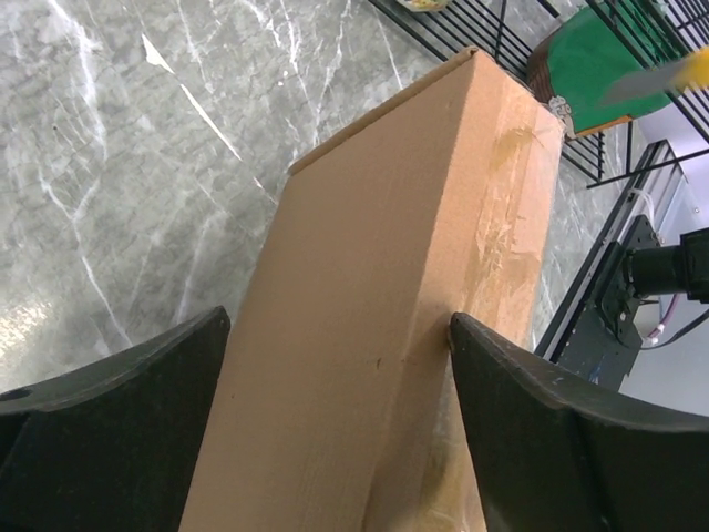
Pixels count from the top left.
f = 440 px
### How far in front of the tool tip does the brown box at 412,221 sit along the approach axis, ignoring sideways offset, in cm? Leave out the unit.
4

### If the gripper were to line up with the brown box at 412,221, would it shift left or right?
right

